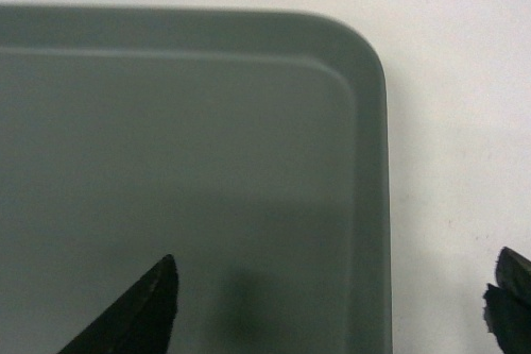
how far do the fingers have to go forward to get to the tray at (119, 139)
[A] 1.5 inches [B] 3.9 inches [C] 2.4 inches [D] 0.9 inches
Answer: C
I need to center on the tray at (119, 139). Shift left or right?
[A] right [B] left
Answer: B
